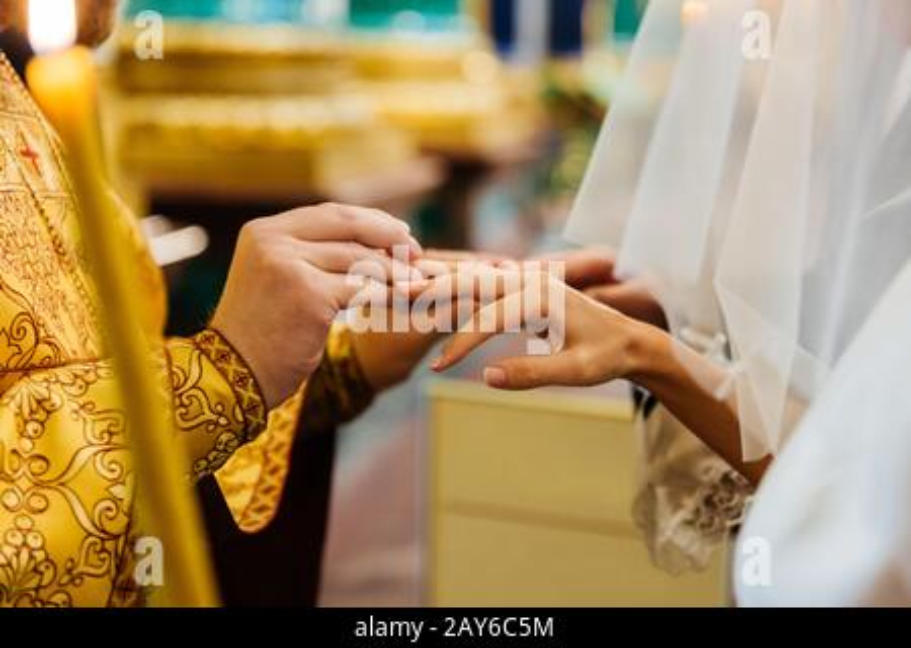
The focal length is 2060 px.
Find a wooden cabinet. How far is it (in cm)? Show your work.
Position in the image: (541, 505)
Endpoints: (432, 430), (721, 604)
Apparent size = √((721 - 432)² + (604 - 430)²) = 337 px
Actual size ≈ 48.0 cm
Distance = focal length × actual size / apparent size = 2060 × 48.0 / 337 = 293.4 cm
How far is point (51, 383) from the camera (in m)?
1.771
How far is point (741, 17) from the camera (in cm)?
198.6
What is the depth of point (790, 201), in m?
1.981
